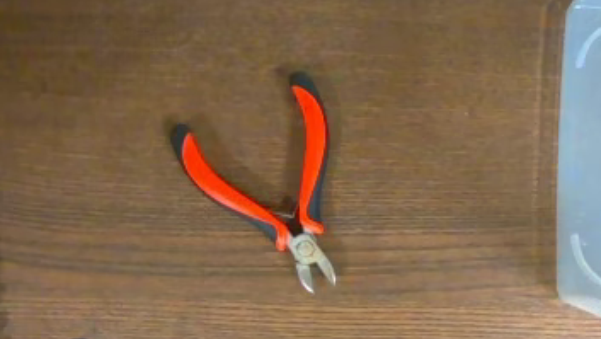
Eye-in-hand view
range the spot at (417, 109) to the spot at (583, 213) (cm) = 9.8
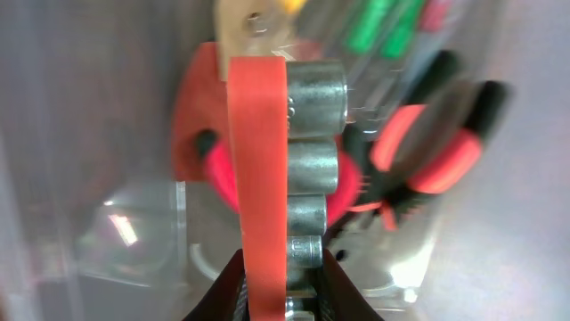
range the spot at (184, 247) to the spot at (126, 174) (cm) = 6.1
